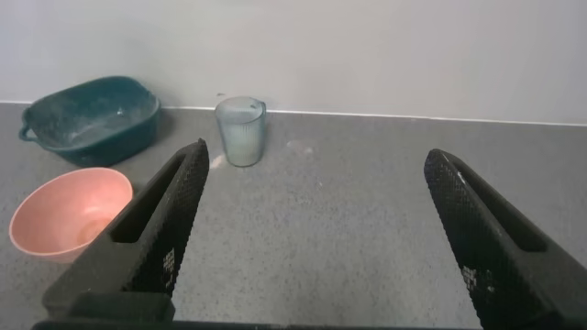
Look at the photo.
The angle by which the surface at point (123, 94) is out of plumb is 36 degrees.
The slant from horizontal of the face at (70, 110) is 64 degrees.
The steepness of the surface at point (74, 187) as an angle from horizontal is 69 degrees.
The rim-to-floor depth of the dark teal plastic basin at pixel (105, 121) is 70 millimetres.
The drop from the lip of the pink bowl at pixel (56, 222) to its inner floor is 67 millimetres.
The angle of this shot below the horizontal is 45 degrees.
